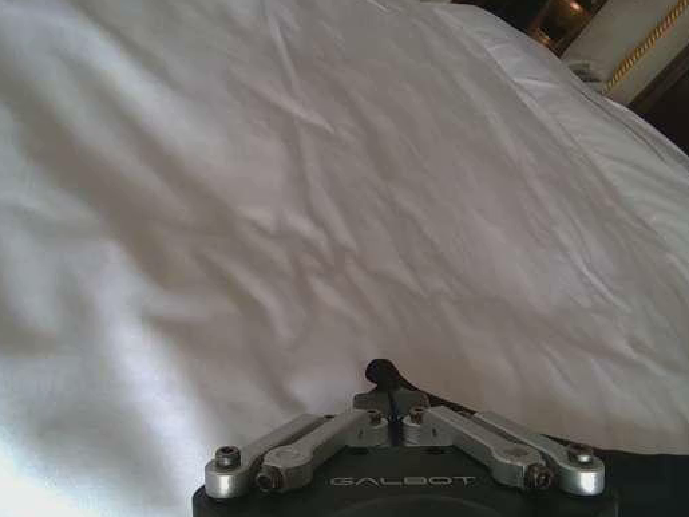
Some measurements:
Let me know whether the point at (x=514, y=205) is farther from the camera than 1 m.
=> nope
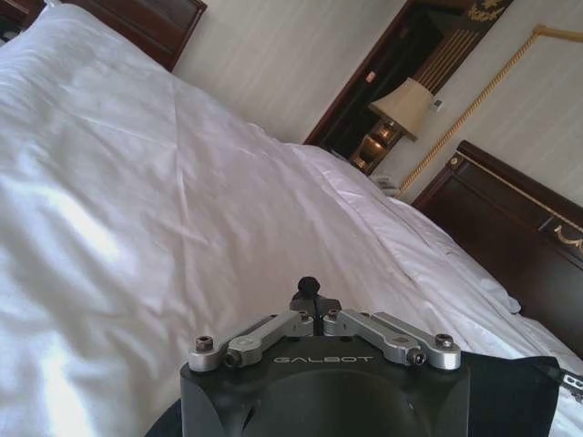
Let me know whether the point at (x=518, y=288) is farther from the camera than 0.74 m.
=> yep
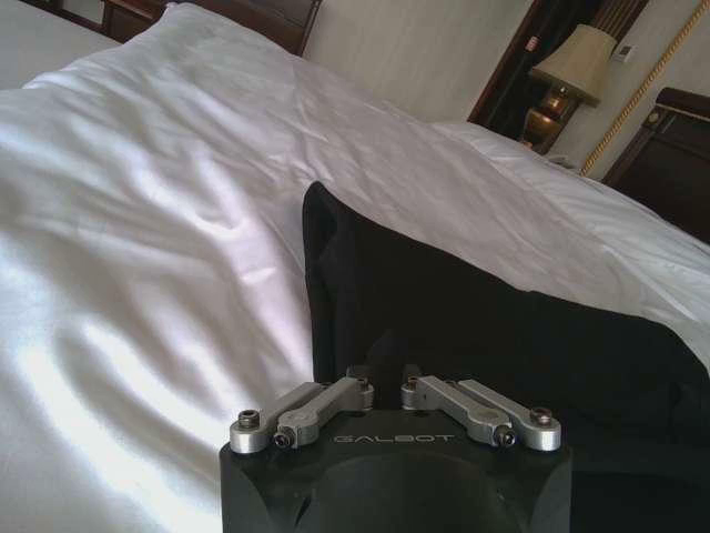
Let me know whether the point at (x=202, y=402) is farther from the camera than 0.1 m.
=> yep
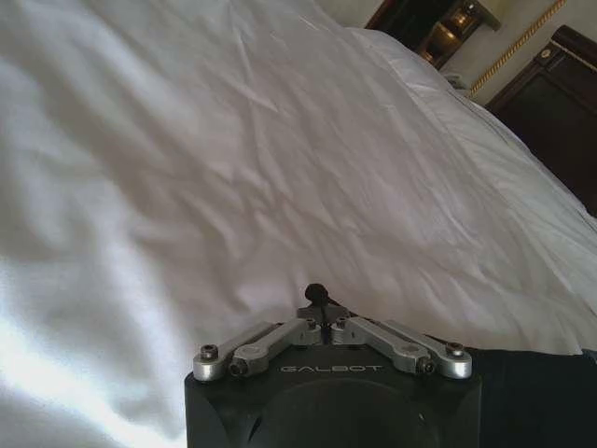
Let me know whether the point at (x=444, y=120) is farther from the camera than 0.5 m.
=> yep
